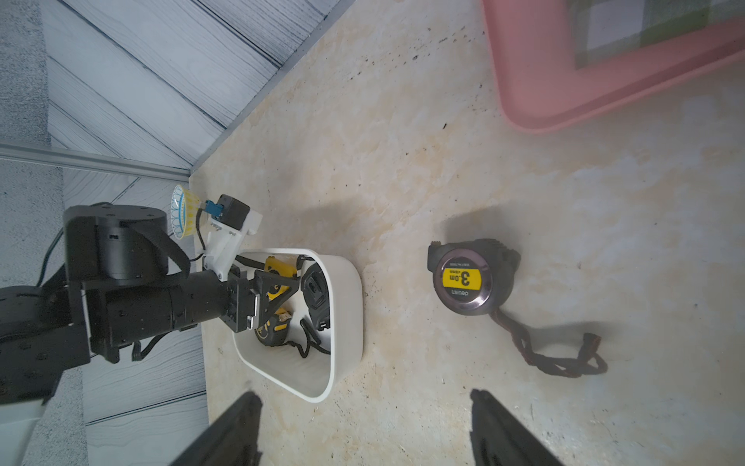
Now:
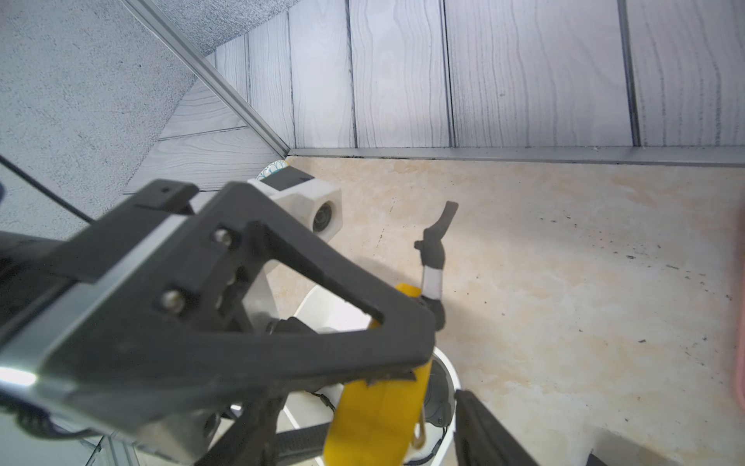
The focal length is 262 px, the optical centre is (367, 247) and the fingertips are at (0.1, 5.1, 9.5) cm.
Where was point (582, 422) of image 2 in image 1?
[432, 226]
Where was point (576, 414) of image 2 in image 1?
[427, 223]
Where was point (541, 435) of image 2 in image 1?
[413, 258]
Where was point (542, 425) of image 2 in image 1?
[411, 250]
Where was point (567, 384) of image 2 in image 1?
[414, 205]
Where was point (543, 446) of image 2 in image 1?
[417, 265]
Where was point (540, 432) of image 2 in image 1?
[412, 256]
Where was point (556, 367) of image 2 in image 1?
[403, 197]
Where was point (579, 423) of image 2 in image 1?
[430, 228]
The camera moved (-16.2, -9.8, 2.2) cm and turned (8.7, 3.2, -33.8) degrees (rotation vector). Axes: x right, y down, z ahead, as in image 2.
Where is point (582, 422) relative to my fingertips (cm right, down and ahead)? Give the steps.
Same point in image 1: (432, 226)
Lens distortion: small
Corrected for the turn = (432, 226) rotated by (-8.7, -3.2, 33.8) degrees = (407, 299)
Disparity in x = 407 - 582 = -175 px
Pixels from centre = 407 - 367 = 40 px
Depth = (focal length × move right - pixels from centre × move ahead) / disparity = (262 × (-16.2) - 40 × 2.2) / (-175) = (-4244.4 - 88) / (-175) = -4332.4 / (-175) = 24.8 cm
Right of the camera ≈ 20.5 cm
Down from the camera ≈ 15.5 cm
Offset = (right, down, depth) - fingertips = (20.5, 15.5, 24.8) - (0.1, 5.1, 9.5) = (20.4, 10.4, 15.3) cm
Between the fingers? no
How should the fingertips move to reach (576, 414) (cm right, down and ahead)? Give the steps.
Same point in image 1: (427, 223)
Lens distortion: small
Corrected for the turn = (427, 223) rotated by (-8.7, -3.2, 33.8) degrees = (405, 294)
Disparity in x = 405 - 576 = -171 px
Pixels from centre = 405 - 367 = 38 px
Depth = (focal length × move right - pixels from centre × move ahead) / disparity = (262 × (-16.2) - 38 × 2.2) / (-171) = (-4244.4 - 83.6) / (-171) = -4328 / (-171) = 25.3 cm
Right of the camera ≈ 20.3 cm
Down from the camera ≈ 15.1 cm
Offset = (right, down, depth) - fingertips = (20.3, 15.1, 25.3) - (0.1, 5.1, 9.5) = (20.2, 10.0, 15.8) cm
Between the fingers? no
